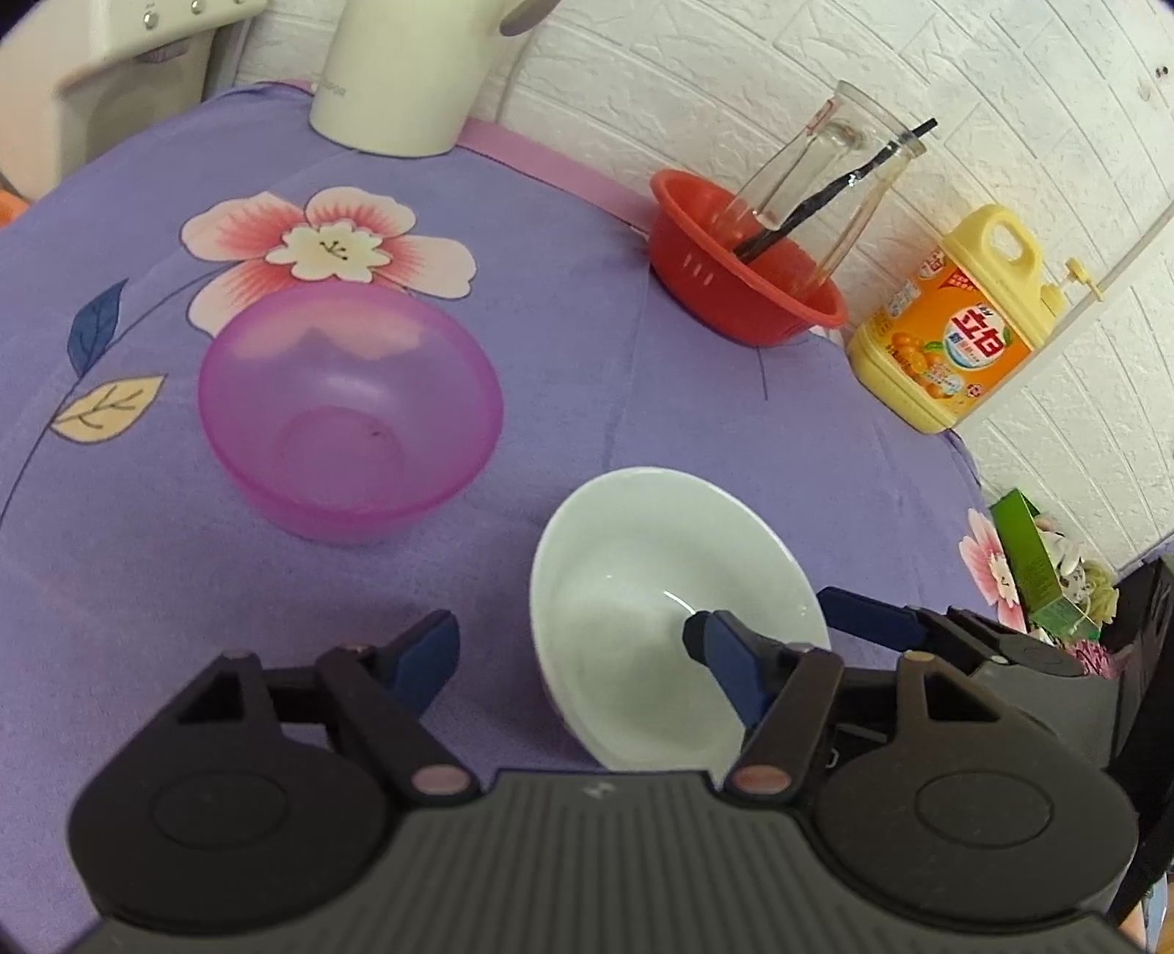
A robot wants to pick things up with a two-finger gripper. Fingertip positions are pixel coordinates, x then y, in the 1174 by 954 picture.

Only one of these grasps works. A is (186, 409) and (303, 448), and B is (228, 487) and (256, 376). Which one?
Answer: A

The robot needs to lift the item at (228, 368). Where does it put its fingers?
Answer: [[185, 409], [299, 428]]

